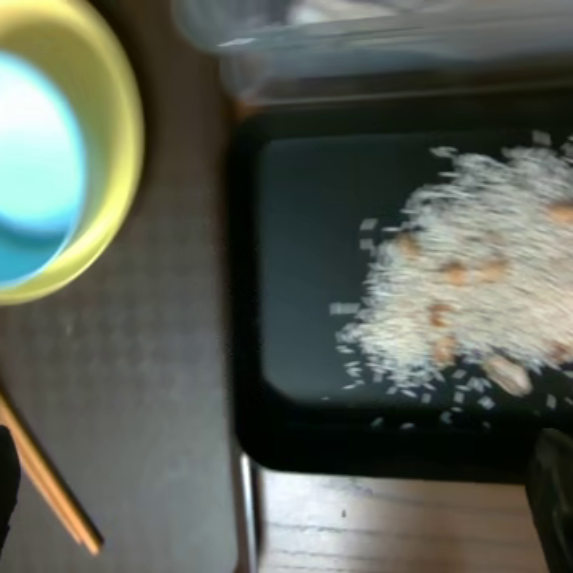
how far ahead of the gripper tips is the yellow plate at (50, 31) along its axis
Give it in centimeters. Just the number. 25.4
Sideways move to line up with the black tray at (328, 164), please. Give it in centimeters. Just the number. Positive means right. 3.3
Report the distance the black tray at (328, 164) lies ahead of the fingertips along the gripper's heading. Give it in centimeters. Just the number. 21.3
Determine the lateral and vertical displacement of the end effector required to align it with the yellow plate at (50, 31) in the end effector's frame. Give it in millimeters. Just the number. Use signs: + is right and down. (-125, -81)
